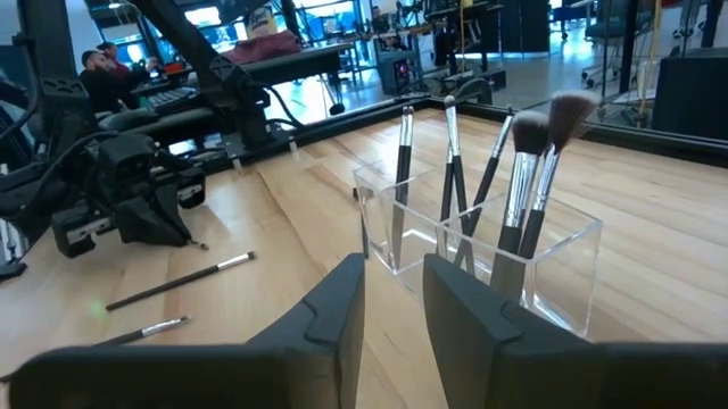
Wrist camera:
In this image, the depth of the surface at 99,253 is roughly 17.9 inches.
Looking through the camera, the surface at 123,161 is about 16.5 inches away.
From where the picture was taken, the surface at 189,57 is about 22.7 inches away.
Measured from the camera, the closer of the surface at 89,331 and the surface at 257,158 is the surface at 89,331.
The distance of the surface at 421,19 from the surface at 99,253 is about 176.5 inches.
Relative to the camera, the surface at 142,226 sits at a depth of 17.2 inches.
